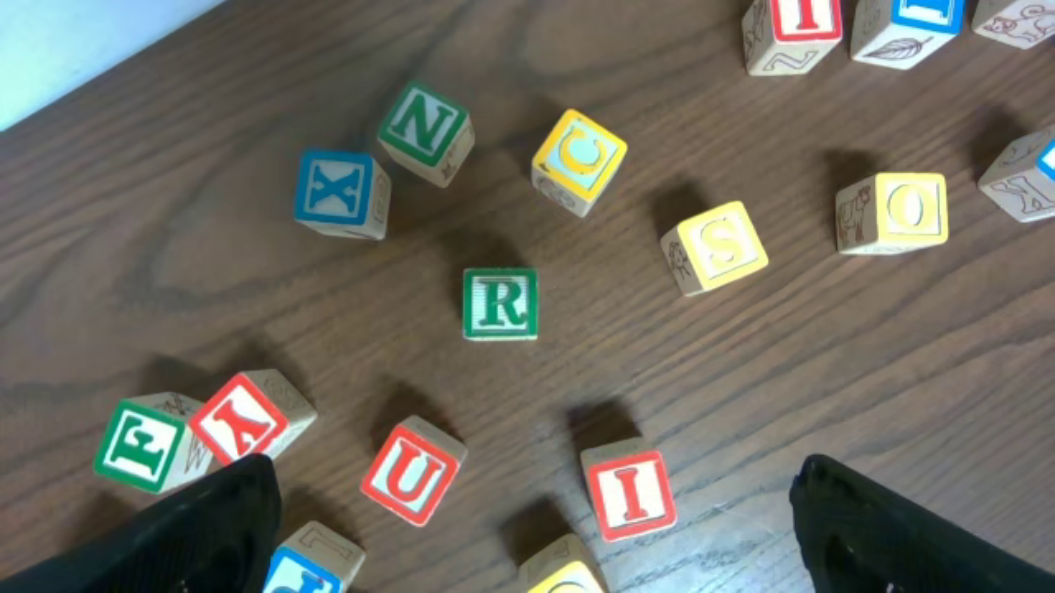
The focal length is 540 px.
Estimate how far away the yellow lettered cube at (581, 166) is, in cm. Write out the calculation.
Actual size ≈ 3.0 cm
Edge pixels: (546, 142), (607, 183)
Size in the image = √((607 - 546)² + (183 - 142)²) = 73 px
Distance = focal length × actual size / size in the image = 540 × 3.0 / 73 = 22.2 cm
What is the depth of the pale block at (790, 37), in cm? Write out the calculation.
Actual size ≈ 4.1 cm
Edge pixels: (744, 37), (841, 37)
Size in the image = 841 - 744 = 97 px
Distance = focal length × actual size / size in the image = 540 × 4.1 / 97 = 22.8 cm
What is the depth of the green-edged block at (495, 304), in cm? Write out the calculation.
Actual size ≈ 3.0 cm
Edge pixels: (464, 304), (538, 304)
Size in the image = 538 - 464 = 74 px
Distance = focal length × actual size / size in the image = 540 × 3.0 / 74 = 21.9 cm
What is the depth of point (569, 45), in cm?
25.5
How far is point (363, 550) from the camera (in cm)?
23.5
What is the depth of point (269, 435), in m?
0.210
